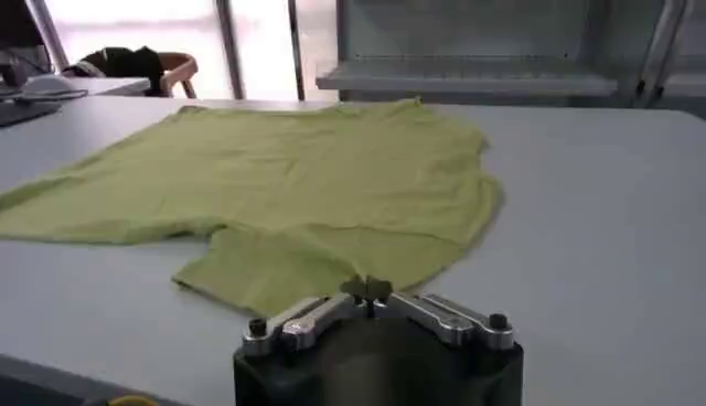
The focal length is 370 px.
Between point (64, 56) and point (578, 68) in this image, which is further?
point (64, 56)

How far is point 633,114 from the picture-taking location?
560 mm

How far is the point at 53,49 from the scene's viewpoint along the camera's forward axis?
216.5cm

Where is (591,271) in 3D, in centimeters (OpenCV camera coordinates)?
(16.3, 4.3, 25.1)

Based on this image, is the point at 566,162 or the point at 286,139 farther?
the point at 286,139

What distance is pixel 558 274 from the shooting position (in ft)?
0.821

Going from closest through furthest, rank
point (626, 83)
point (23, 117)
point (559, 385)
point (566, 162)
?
point (559, 385), point (566, 162), point (23, 117), point (626, 83)

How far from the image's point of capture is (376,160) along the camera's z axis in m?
0.436

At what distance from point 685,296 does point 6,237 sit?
1.734 ft

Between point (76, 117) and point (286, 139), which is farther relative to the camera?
point (76, 117)

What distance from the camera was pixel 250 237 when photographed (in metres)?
0.287

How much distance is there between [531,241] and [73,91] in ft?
3.564

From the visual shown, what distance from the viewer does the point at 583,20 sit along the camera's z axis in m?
1.272

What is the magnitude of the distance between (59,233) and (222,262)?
17.3 centimetres

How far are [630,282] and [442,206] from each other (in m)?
0.147

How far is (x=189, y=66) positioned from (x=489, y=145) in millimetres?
1633

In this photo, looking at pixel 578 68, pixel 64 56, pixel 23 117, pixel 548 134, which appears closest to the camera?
pixel 548 134

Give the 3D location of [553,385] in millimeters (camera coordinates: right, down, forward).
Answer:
(97, 87, 180)

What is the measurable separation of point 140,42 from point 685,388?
8.458ft

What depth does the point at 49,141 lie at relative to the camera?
558 mm

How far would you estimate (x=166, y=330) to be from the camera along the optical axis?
0.220 metres

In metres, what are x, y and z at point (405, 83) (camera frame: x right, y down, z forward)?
(0.153, -0.403, 1.164)

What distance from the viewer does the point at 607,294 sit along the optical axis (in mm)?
233
